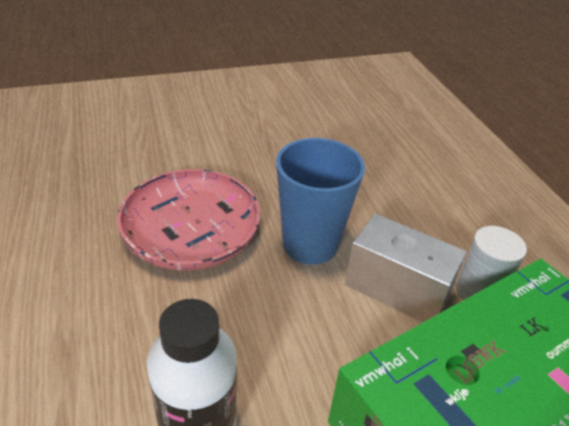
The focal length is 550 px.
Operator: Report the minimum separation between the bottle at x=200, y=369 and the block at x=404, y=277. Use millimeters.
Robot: about 131 millimetres
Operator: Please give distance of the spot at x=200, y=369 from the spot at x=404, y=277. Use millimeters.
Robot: about 178 millimetres
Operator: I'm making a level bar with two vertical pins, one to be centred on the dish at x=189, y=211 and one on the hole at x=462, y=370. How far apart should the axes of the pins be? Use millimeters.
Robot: about 243 millimetres
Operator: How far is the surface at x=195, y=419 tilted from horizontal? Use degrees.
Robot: about 90 degrees
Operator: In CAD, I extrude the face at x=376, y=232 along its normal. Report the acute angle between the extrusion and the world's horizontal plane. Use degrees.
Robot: about 90 degrees
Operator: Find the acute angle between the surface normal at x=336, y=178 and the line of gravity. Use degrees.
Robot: about 83 degrees
